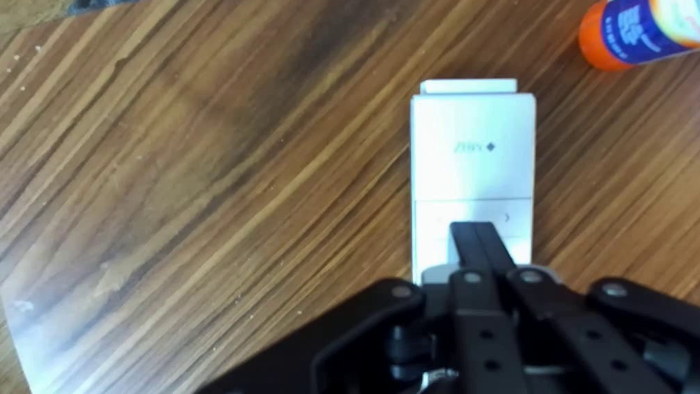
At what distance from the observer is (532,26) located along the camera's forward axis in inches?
7.31

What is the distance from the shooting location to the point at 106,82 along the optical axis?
0.188 meters

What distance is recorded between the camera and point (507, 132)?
0.171 m

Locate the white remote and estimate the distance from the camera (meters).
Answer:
(473, 147), 0.173 meters

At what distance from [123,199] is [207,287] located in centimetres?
4.5

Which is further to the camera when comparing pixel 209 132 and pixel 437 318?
pixel 209 132

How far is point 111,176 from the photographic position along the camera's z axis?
0.630ft

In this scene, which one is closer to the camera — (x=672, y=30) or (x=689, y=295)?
(x=672, y=30)

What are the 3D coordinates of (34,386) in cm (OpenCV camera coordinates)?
(-12.1, 7.3, 20.2)

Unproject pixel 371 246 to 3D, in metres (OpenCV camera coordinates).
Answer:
(0.008, 0.019, 0.196)

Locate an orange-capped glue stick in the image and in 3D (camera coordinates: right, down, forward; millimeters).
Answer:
[689,7], at (87, -49, 125)

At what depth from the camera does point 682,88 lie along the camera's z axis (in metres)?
0.189

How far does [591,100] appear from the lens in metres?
0.189

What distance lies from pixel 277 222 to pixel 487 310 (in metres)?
0.107

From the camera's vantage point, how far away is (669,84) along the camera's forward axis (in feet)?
0.619

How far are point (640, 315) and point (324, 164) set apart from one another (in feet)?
0.388

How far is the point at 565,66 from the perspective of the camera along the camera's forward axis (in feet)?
0.616

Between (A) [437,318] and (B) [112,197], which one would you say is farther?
(B) [112,197]

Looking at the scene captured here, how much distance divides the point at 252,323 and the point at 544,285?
11.9 cm

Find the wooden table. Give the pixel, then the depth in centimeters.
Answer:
(211,158), 19.1 centimeters
